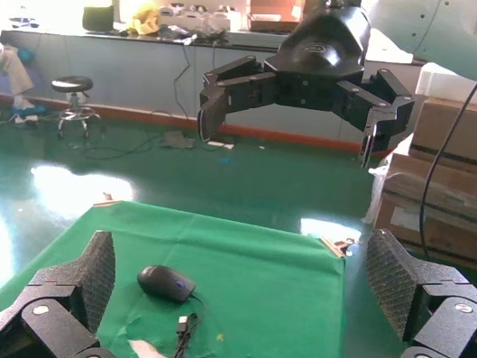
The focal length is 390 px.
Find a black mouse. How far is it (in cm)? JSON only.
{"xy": [164, 283], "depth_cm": 65.2}
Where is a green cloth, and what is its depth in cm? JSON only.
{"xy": [265, 272], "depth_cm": 72.8}
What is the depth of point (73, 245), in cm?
77.2
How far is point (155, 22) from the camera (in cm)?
280.5
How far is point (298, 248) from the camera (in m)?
0.799
